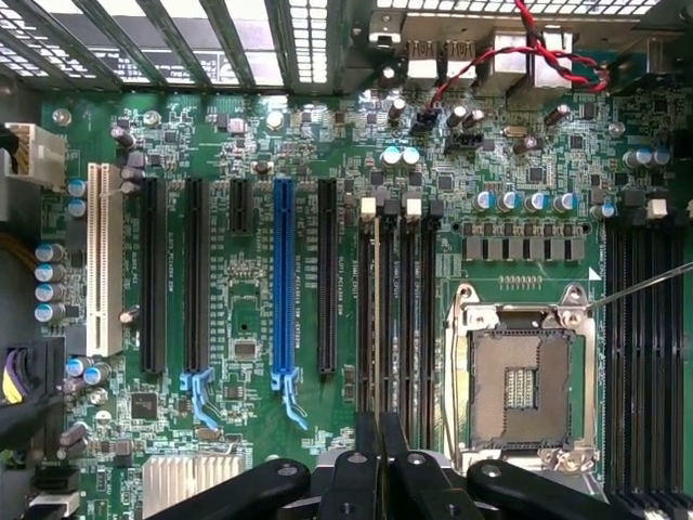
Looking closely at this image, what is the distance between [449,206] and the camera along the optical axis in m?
0.21

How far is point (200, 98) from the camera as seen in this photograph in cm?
20.7

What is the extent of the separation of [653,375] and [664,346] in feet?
0.05

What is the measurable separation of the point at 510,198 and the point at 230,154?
0.14 metres

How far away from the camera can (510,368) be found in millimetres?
212

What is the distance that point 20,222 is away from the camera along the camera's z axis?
0.630ft

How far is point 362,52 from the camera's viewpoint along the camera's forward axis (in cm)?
19.9

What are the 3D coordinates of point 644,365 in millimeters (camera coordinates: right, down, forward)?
(153, 52, 216)

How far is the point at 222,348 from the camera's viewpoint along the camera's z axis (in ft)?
0.68

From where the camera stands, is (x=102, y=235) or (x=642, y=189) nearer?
(x=102, y=235)

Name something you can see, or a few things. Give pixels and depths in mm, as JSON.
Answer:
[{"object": "empty socket", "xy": [521, 373], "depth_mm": 212}]

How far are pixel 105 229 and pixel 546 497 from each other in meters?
0.19

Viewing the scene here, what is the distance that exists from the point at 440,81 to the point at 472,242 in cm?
8.0

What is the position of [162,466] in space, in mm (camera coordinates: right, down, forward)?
(-87, 96, 200)

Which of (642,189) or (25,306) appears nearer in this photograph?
(25,306)

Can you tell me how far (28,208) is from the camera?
196 mm

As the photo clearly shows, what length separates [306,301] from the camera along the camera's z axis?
0.21m
